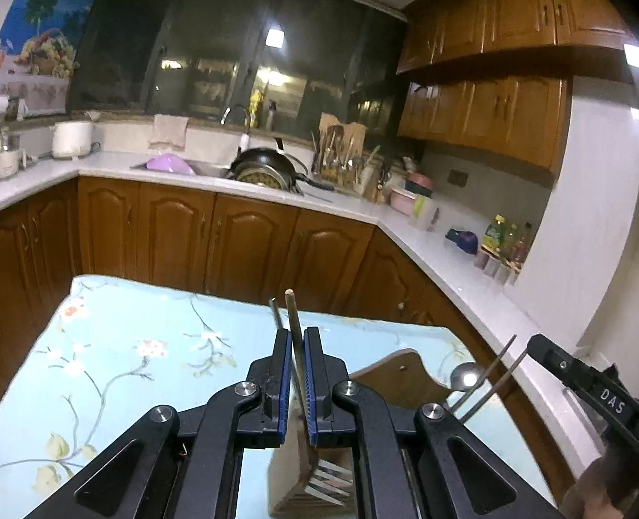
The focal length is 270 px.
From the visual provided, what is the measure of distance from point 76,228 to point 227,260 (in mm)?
803

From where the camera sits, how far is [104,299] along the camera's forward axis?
1.132 ft

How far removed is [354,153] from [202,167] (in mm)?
854

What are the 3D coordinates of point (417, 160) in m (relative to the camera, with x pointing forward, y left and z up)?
(1.836, -0.727, 0.722)

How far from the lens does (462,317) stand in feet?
2.118

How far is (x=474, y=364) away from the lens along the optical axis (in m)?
0.215

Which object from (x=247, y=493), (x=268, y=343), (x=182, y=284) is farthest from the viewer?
(x=182, y=284)

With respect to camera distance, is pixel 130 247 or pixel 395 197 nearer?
pixel 130 247

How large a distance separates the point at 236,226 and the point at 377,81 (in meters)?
1.408

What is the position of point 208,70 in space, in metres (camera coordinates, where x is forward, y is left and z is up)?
(1.347, 0.676, 1.223)

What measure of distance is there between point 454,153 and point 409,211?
0.547 m

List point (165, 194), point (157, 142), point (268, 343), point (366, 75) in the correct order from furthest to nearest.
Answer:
point (366, 75), point (157, 142), point (165, 194), point (268, 343)

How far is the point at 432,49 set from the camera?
1.078 m

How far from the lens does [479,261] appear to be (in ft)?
3.260

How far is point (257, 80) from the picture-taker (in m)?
1.446

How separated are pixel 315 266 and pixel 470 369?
1079 mm

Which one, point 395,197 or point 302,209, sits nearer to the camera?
point 302,209

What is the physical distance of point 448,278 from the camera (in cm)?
76.0

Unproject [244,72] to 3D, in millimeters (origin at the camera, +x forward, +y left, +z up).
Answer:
(1405, 443, 1197)

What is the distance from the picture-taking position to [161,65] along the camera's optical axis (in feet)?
4.085

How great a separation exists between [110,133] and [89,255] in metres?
0.828

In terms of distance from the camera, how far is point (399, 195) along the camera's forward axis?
60.10 inches

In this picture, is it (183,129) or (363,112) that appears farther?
(363,112)
